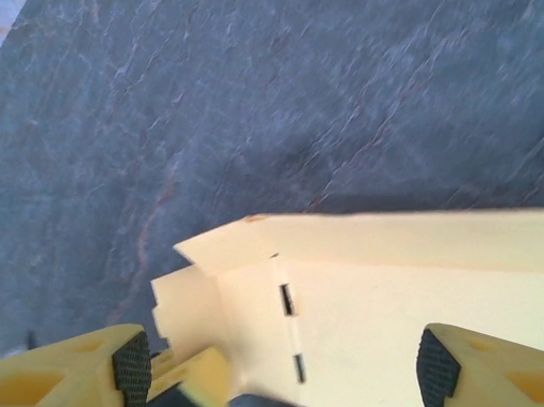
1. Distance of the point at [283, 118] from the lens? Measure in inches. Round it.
about 10in
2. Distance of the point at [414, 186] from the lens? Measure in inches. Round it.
about 8in
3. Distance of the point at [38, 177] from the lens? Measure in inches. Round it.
about 16in
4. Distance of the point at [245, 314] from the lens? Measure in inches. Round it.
about 10in
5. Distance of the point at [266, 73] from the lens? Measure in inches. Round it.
about 10in
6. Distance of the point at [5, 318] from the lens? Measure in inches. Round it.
about 19in
